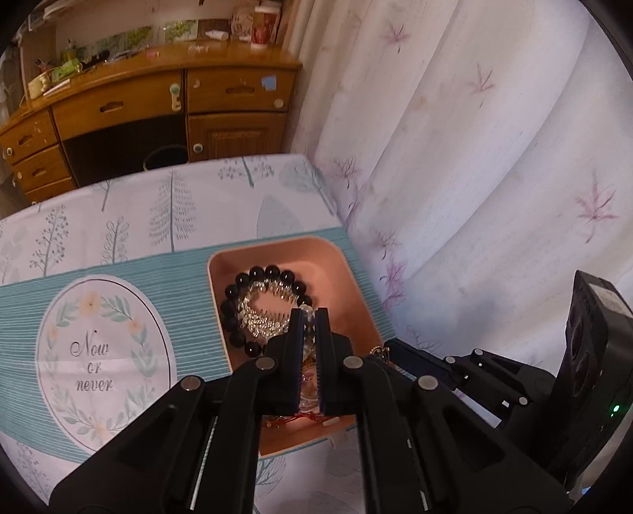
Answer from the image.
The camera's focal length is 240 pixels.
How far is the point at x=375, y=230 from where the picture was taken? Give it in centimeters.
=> About 47.6 cm.
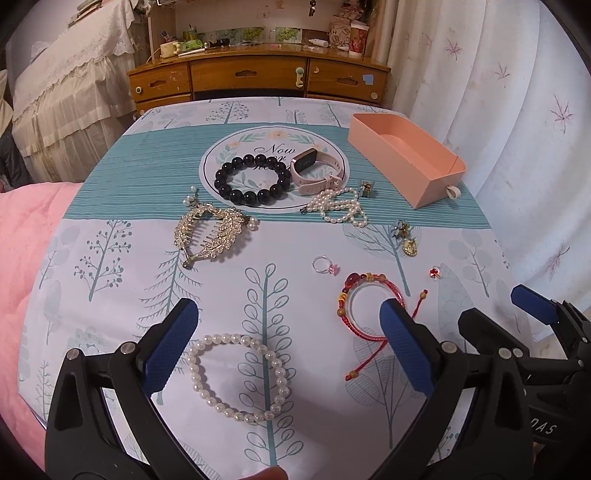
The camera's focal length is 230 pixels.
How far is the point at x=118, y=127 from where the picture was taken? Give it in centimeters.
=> About 83.0 cm.
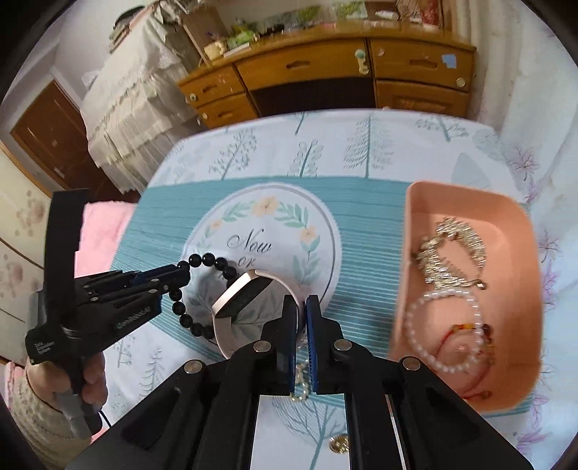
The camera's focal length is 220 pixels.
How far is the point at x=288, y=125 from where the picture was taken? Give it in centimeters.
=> About 32.1 cm.
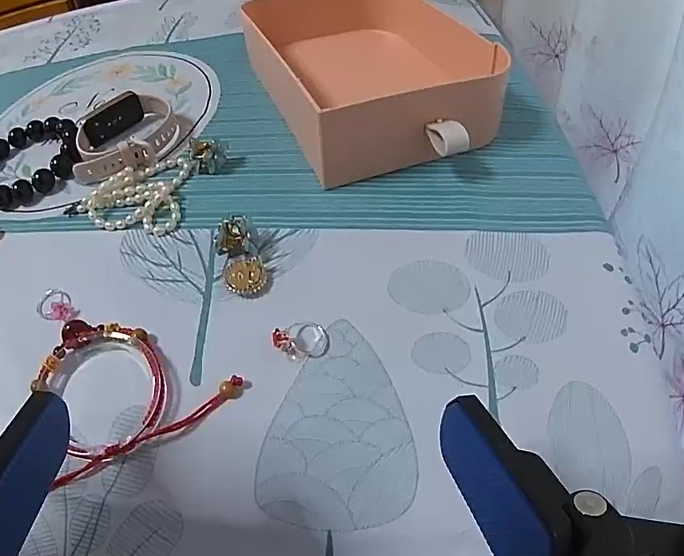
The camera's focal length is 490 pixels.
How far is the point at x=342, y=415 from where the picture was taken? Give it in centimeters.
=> About 18.1 cm.
